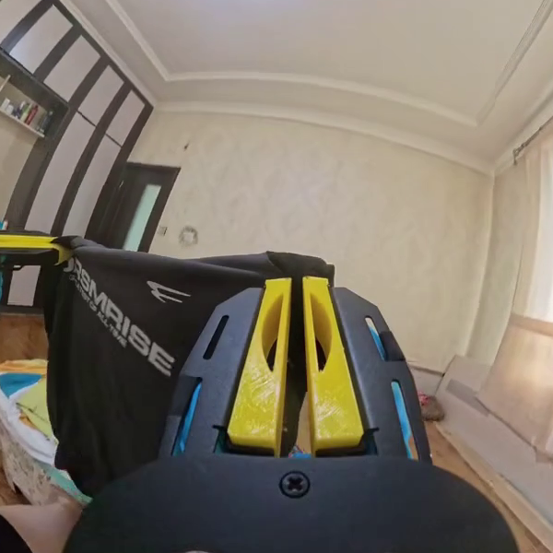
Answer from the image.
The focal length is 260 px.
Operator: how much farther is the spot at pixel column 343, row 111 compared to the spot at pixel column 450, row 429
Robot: 110cm
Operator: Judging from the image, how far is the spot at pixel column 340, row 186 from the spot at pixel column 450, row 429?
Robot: 265cm
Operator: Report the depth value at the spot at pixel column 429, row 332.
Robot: 235cm
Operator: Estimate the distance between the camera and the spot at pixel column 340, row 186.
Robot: 275cm
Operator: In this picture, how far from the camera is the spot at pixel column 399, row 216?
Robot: 255cm
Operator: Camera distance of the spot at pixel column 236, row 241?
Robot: 296cm
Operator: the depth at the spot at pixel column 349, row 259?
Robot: 263cm
